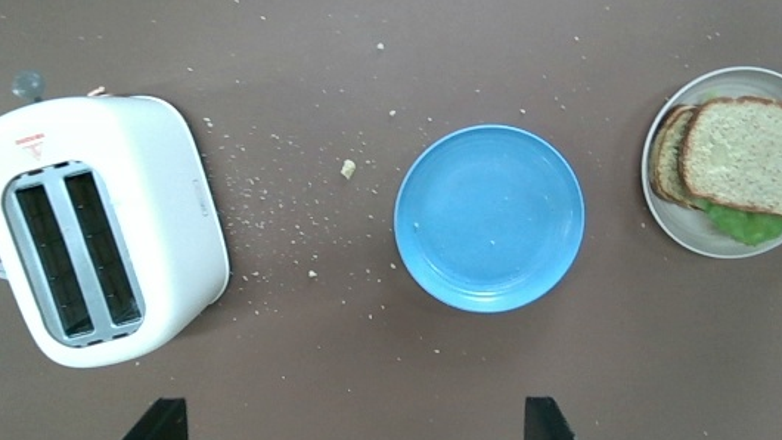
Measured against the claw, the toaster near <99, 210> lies left.
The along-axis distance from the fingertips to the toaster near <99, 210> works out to 0.304 m.
